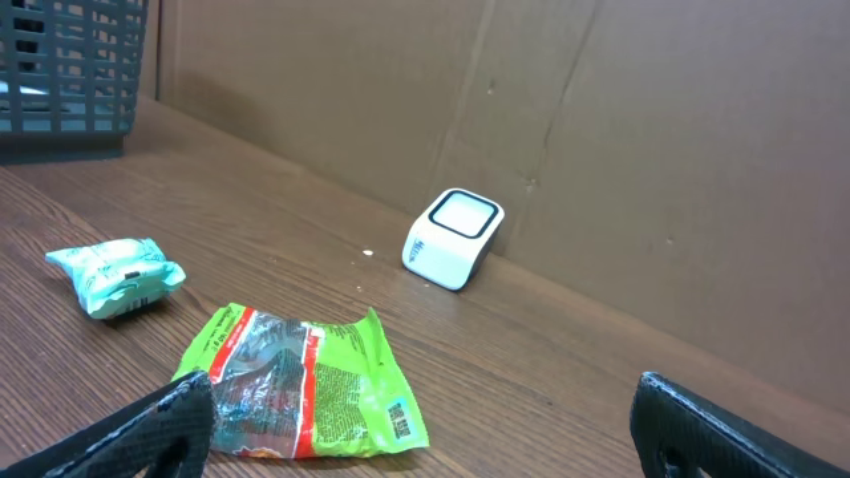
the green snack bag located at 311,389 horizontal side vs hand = left
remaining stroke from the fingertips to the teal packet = 8 inches
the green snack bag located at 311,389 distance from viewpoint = 11 inches
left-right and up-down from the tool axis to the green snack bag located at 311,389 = 3 inches to the left; 6 inches down
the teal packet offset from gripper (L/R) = 9 inches to the left
